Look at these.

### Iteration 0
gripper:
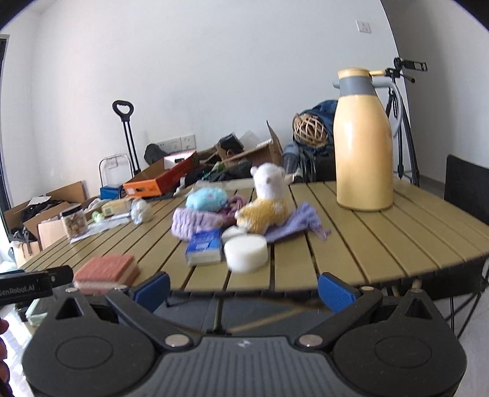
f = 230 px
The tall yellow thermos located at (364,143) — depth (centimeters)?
I'd say 40 centimetres.

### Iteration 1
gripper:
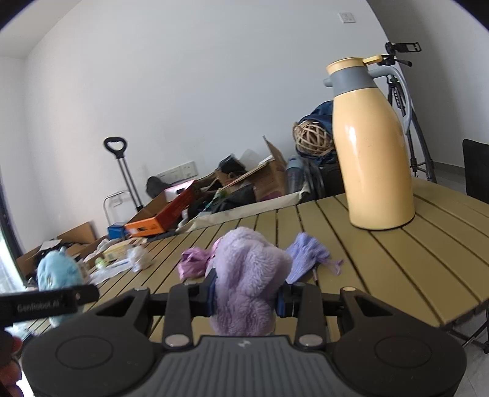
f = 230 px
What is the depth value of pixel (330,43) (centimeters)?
95 centimetres from the camera.
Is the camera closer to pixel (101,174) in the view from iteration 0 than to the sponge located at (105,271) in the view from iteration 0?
no
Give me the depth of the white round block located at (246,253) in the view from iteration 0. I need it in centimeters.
Its depth is about 30 centimetres.
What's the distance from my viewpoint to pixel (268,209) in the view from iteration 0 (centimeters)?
About 41 centimetres from the camera.
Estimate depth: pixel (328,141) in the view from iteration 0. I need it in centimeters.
Roughly 106 centimetres.
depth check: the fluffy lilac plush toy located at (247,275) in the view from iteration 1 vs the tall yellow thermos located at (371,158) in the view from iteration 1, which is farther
My answer is the tall yellow thermos.
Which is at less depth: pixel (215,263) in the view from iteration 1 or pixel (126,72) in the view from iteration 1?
Pixel (215,263) in the view from iteration 1 is closer to the camera.
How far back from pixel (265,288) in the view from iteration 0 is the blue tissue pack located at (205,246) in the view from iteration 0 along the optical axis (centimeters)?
My estimate is 8 centimetres.
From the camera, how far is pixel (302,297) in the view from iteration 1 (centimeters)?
8 centimetres.
